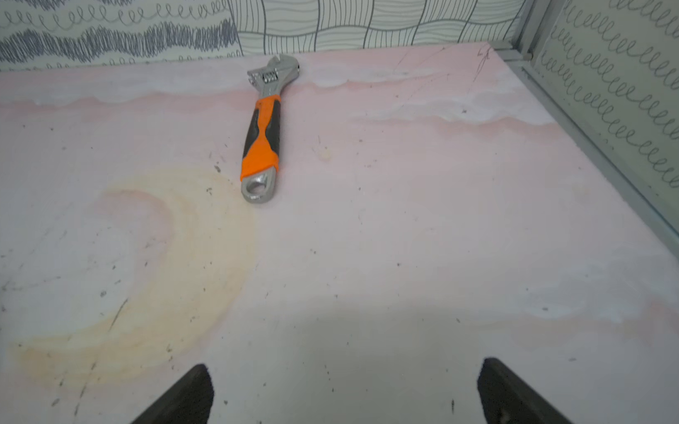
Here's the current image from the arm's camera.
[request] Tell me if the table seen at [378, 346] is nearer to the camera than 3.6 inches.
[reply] No
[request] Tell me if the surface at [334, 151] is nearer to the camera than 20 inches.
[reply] Yes
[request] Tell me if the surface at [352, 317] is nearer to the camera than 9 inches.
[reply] Yes
